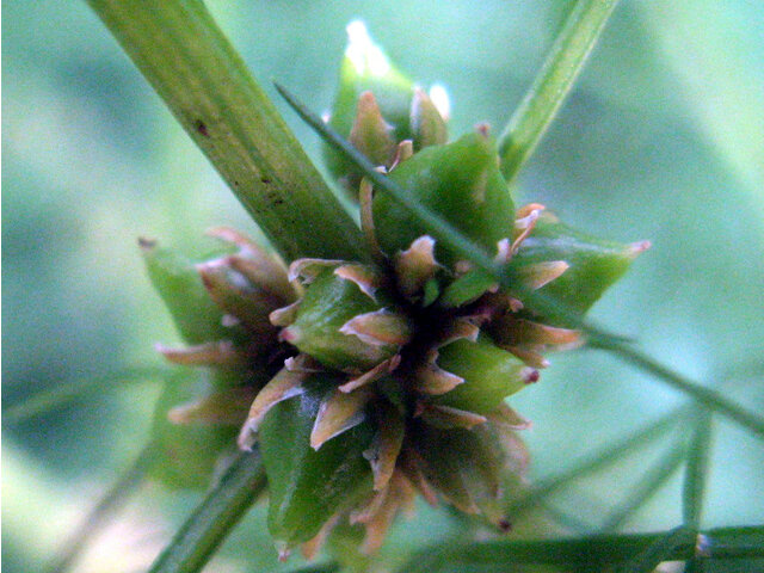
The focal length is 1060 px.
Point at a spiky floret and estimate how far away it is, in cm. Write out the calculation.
Position in the image: (384, 330)
Edges: (270, 530), (492, 140)
Apparent size = sqrt((492 - 270)^2 + (530 - 140)^2) = 449 px
Actual size ≈ 1.1 cm
Depth = focal length * actual size / apparent size = 1060 * 1.1 / 449 = 2.6 cm
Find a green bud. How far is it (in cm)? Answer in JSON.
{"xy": [309, 467], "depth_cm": 2.6}
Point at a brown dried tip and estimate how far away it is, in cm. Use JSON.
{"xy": [416, 266], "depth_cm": 2.6}
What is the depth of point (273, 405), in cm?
2.6
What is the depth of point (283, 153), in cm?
2.5
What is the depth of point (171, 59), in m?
0.023
